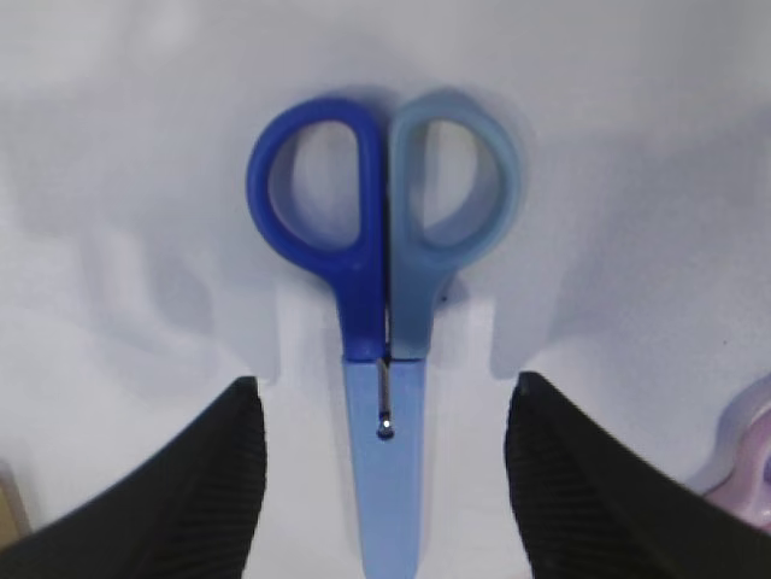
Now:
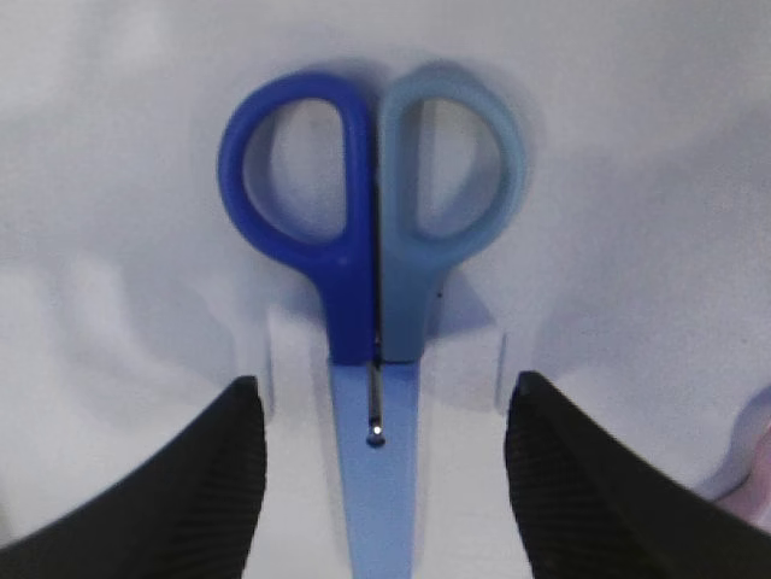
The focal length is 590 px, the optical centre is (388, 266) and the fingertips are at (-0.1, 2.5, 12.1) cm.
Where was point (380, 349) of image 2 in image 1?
[390, 348]
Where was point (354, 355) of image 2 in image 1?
[366, 353]
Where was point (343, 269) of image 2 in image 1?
[357, 274]
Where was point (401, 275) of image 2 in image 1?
[409, 280]
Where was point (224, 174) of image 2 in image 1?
[252, 188]
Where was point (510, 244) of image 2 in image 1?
[508, 252]
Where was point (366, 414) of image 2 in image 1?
[377, 408]
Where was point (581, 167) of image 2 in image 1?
[573, 180]
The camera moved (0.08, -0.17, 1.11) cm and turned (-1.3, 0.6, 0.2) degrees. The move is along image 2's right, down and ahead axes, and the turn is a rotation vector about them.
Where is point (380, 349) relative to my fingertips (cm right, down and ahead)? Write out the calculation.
Match in image 1: (390, 348)
Lens distortion: small
Without the rotation = (390, 348) rotated by (1.3, -0.6, -0.2) degrees = (384, 334)
Parallax in y = 334 - 349 = -15 px
Pixels from centre = 334 - 266 = 68 px
Depth = (focal length * move down - pixels from centre * move ahead) / parallax = (590 * (-0.17) - 68 * 1.11) / (-15) = (-100.3 - 75.48) / (-15) = -175.78 / (-15) = 11.7 cm
Right of the camera = (x - centre x) * depth / focal length = (380 - 388) * 11.7 / 590 = -0.2 cm
Down from the camera = (y - centre y) * depth / focal length = (349 - 266) * 11.7 / 590 = 1.6 cm
Offset = (right, down, depth) - fingertips = (-0.2, 1.6, 11.7) - (-0.1, 2.5, 12.1) = (-0.1, -0.9, -0.4) cm
Between the fingers? yes
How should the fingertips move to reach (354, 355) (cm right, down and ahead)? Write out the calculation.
Match in image 1: (366, 353)
Lens distortion: small
Without the rotation = (366, 353) rotated by (1.3, -0.6, -0.2) degrees = (360, 339)
Parallax in y = 339 - 355 = -16 px
Pixels from centre = 339 - 266 = 73 px
Depth = (focal length * move down - pixels from centre * move ahead) / parallax = (590 * (-0.17) - 73 * 1.11) / (-16) = (-100.3 - 81.03) / (-16) = -181.33 / (-16) = 11.3 cm
Right of the camera = (x - centre x) * depth / focal length = (354 - 388) * 11.3 / 590 = -0.7 cm
Down from the camera = (y - centre y) * depth / focal length = (355 - 266) * 11.3 / 590 = 1.7 cm
Offset = (right, down, depth) - fingertips = (-0.7, 1.7, 11.3) - (-0.1, 2.5, 12.1) = (-0.6, -0.8, -0.8) cm
Between the fingers? maybe
